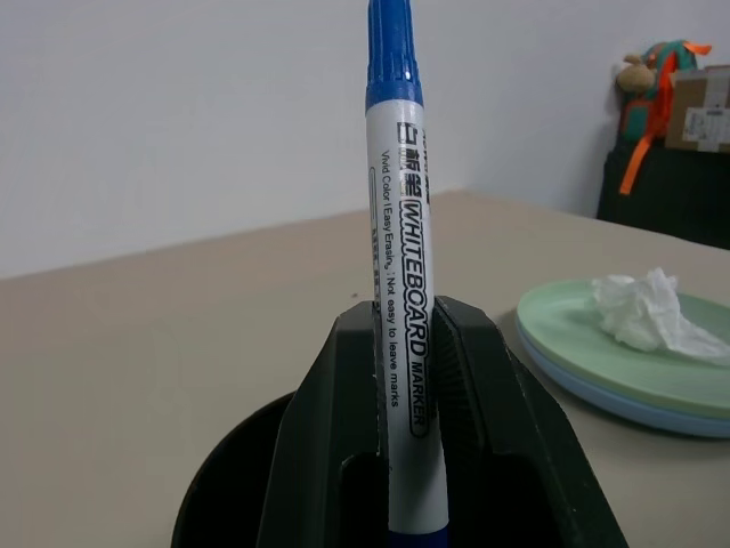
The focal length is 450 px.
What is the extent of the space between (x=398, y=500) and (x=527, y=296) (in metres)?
0.296

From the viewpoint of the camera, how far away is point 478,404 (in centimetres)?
6.2

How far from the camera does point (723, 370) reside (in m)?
0.289

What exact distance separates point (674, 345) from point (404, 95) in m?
0.294

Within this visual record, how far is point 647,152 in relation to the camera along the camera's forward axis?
3.042ft

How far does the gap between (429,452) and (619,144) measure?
3.630 feet

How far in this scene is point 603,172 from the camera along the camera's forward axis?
1.015 meters

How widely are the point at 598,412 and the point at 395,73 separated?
26.2 cm

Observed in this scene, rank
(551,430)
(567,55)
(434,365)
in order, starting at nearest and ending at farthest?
(551,430)
(434,365)
(567,55)

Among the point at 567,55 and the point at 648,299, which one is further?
the point at 567,55

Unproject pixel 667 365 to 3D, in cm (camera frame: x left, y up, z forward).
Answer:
(-20.0, -5.9, 29.5)

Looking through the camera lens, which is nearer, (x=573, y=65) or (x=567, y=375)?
(x=567, y=375)

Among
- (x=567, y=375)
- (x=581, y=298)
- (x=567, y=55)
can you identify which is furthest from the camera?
(x=567, y=55)

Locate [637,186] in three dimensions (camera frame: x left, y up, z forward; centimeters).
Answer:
(-58.1, 19.5, 95.2)

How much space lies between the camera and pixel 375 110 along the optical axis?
0.093 m

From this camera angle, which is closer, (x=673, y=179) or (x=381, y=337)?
(x=381, y=337)

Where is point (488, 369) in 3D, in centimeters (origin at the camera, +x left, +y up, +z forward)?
(-1.8, -1.4, 6.7)

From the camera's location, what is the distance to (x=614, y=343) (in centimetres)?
32.1

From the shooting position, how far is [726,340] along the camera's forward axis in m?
0.315

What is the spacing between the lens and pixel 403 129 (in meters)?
0.091

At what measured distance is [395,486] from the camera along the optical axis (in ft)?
0.276

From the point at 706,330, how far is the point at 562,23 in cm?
70.5
